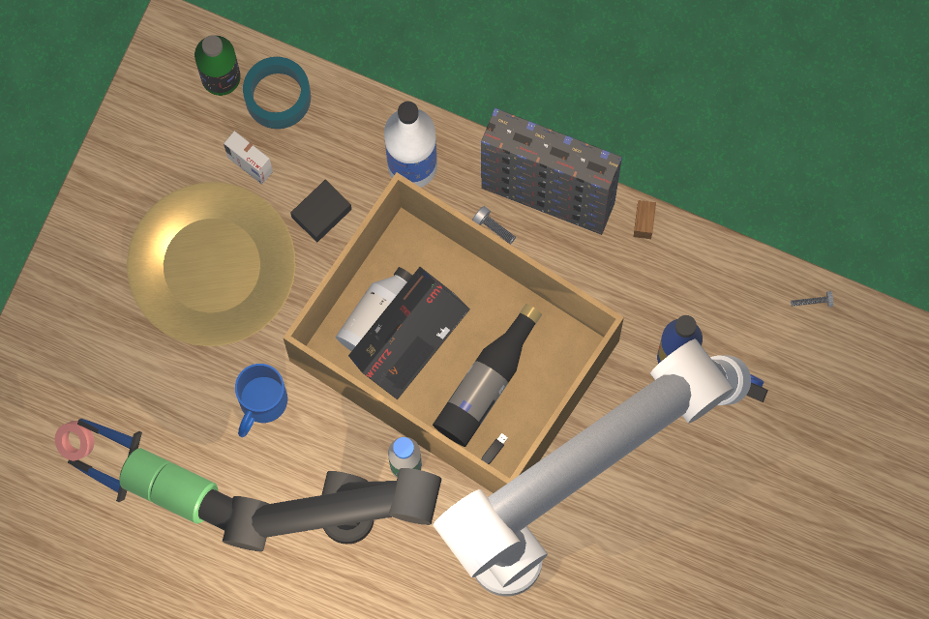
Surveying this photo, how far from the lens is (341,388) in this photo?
4894mm

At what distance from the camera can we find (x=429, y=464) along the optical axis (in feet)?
16.162

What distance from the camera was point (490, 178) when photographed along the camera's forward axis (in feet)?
16.199

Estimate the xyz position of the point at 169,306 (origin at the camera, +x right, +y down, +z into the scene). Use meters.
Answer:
(-0.447, -0.005, 4.972)

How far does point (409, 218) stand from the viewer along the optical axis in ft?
16.422

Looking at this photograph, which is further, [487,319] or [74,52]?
[74,52]

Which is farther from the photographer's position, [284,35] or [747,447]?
[284,35]

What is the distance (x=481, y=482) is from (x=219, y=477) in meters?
0.396

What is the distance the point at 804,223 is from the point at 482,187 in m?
0.931

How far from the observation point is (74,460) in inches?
187.95

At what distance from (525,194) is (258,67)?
457 millimetres

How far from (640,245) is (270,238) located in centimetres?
56.3

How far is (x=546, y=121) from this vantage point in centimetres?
578.7

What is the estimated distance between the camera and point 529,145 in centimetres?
474.8

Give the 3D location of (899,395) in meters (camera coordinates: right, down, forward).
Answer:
(0.656, 0.129, 4.945)

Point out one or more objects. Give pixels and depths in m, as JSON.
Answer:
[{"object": "box", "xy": [549, 171], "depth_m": 4.764}, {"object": "bolt", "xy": [815, 300], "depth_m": 4.961}]

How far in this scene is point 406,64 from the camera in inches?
228.77

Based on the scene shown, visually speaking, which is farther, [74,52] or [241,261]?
[74,52]
